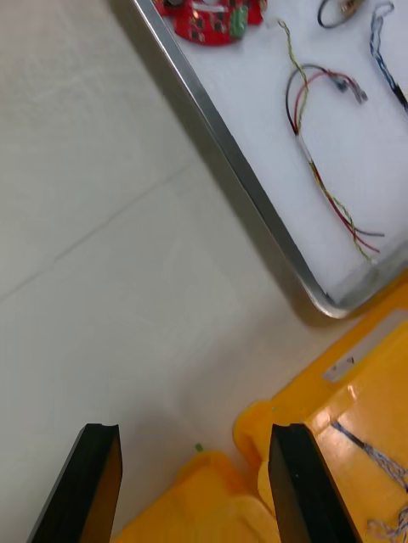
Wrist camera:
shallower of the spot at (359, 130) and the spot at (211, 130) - the spot at (211, 130)
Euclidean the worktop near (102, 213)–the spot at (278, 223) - 136 mm
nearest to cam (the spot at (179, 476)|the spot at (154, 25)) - the spot at (154, 25)
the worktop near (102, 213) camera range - 244 mm
